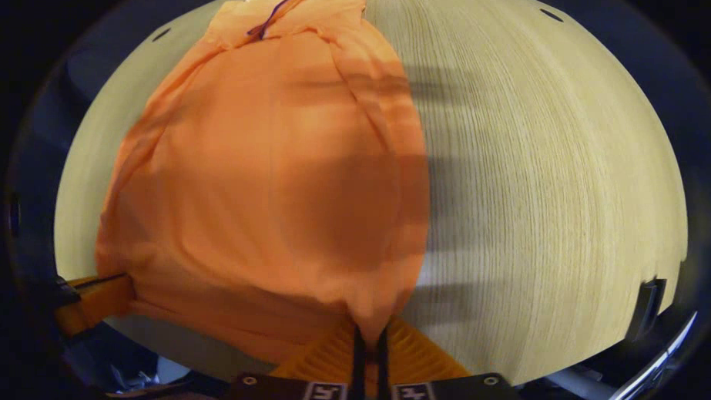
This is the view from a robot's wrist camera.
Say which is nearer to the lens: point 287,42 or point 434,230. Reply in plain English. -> The closer one is point 434,230.
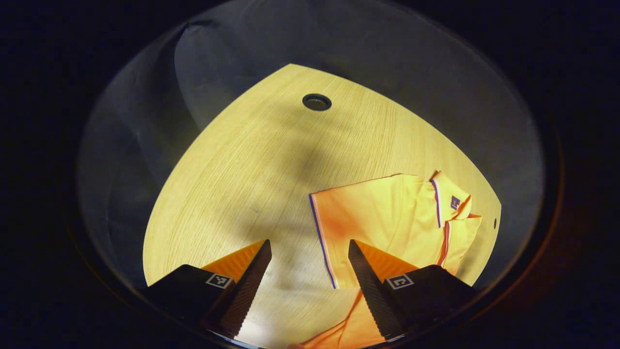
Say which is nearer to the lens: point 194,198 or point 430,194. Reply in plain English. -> The closer one is point 194,198.
